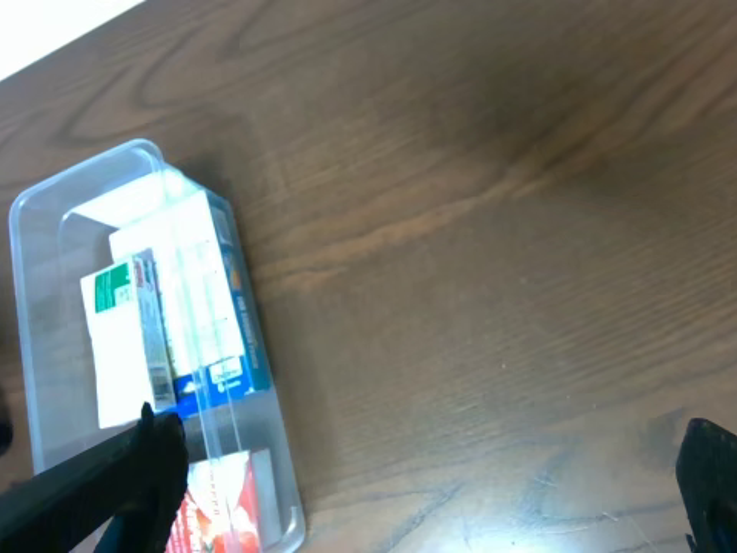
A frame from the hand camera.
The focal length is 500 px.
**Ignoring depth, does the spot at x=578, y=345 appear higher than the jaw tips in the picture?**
Yes.

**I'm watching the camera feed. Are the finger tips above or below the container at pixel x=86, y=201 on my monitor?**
Below.

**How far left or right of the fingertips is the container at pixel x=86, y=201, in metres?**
Left by 0.271m.

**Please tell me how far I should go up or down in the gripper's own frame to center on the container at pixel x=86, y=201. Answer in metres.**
Down by 0.037m.

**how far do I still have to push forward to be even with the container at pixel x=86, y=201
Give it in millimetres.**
300mm.

